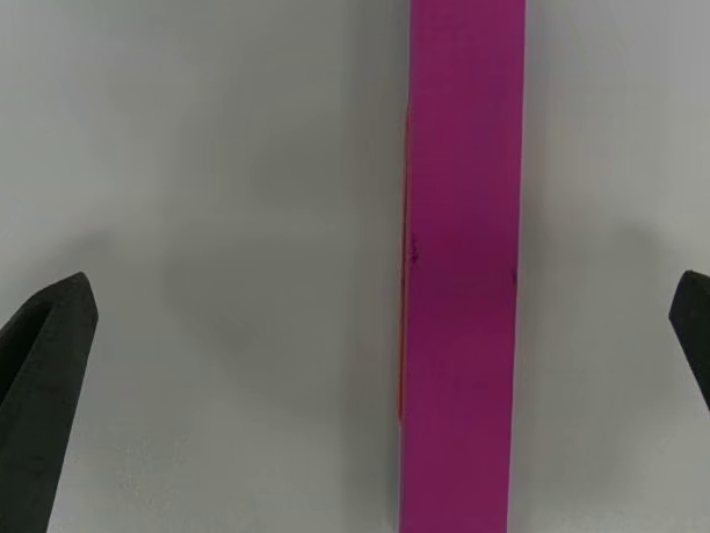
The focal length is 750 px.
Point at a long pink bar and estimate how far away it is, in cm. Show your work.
Position in the image: (461, 237)
Endpoints: (403, 265), (515, 269)
Size in the image = sqrt((515 - 403)**2 + (269 - 265)**2) = 112 px
Actual size ~ 2.0 cm
Distance from the camera = focal length * actual size / size in the image = 750 * 2.0 / 112 = 13.4 cm
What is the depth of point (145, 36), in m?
0.142
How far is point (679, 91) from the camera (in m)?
0.144
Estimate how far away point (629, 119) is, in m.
0.144
